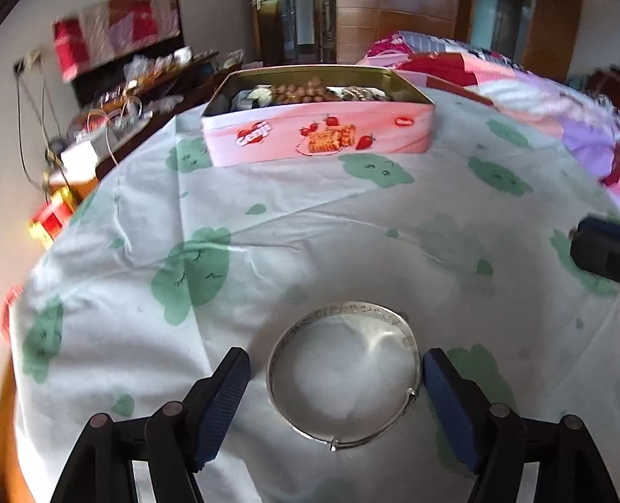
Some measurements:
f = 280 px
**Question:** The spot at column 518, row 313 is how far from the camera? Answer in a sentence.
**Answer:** The range from the camera to the spot at column 518, row 313 is 11.8 cm.

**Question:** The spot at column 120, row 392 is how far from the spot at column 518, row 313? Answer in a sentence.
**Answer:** The straight-line distance between the spot at column 518, row 313 and the spot at column 120, row 392 is 20.4 cm.

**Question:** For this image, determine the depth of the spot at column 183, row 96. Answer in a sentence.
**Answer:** From the viewpoint of this photo, the spot at column 183, row 96 is 121.3 cm away.

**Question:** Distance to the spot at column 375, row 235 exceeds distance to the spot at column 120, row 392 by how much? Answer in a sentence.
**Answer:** From the viewpoint, the spot at column 375, row 235 is farther than the spot at column 120, row 392 by approximately 6.3 cm.

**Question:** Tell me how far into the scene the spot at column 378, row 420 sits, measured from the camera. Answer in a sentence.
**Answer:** The range from the camera to the spot at column 378, row 420 is 9.4 cm.

